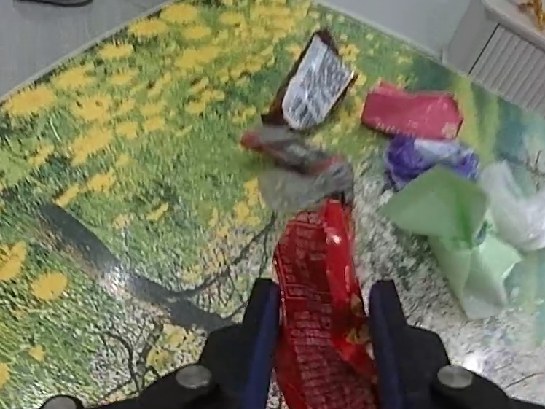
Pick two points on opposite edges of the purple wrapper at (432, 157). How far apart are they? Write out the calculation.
True span ≈ 6.0 cm
Opposite edges: (385, 163), (473, 152)
Span in pixels = sqrt((473 - 385)^2 + (163 - 152)^2) = 89 px
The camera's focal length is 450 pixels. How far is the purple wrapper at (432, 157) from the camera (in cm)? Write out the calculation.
Depth = focal length * true span / span in pixels = 450 * 6.0 / 89 = 30.3 cm
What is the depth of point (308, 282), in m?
0.114
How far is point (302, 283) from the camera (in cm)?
11.5
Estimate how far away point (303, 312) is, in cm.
11.2
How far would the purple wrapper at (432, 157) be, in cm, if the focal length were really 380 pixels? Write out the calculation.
Depth = focal length * true span / span in pixels = 380 * 6.0 / 89 = 25.6 cm
